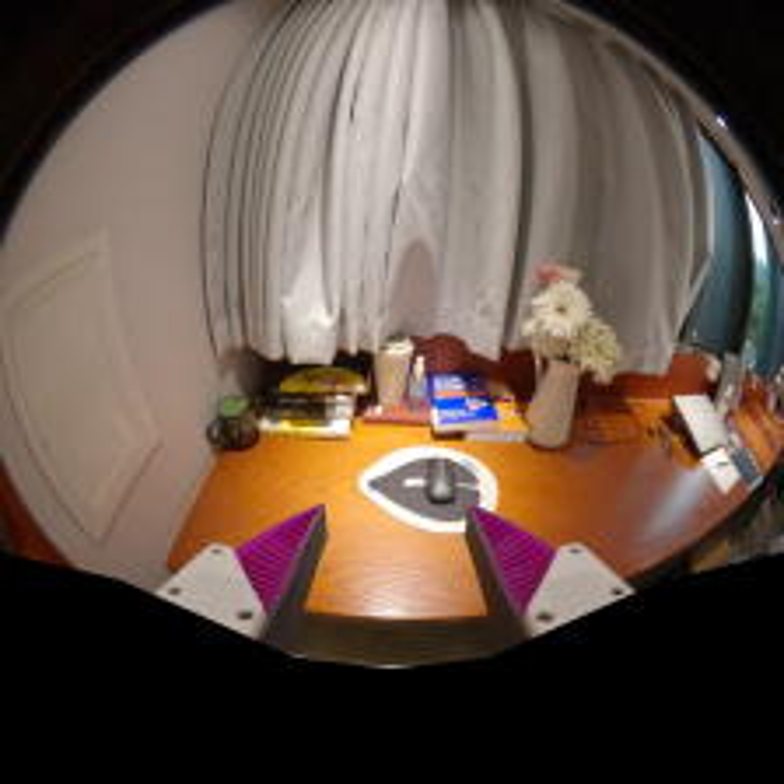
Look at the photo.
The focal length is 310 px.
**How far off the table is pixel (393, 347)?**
18.0 cm

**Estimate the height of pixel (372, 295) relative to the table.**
30.7 cm

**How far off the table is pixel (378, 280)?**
33.6 cm

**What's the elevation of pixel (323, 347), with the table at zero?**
22.5 cm

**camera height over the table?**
46.3 cm

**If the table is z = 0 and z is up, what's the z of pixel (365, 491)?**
0.0 cm

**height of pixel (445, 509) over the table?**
0.0 cm

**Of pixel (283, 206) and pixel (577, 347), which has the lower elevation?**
Pixel (577, 347)

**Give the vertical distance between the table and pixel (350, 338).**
22.5 cm

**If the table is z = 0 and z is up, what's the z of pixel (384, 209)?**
46.8 cm

